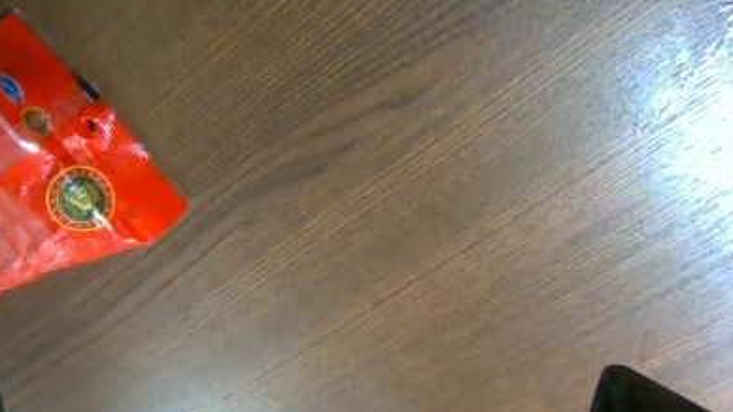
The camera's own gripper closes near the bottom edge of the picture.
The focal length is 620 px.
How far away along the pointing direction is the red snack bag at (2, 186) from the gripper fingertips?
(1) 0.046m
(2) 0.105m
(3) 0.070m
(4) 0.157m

4

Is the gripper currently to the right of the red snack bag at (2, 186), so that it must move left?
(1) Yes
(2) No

1

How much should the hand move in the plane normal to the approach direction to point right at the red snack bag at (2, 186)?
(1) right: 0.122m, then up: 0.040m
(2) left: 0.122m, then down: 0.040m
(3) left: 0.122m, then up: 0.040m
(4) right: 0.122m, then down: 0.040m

2

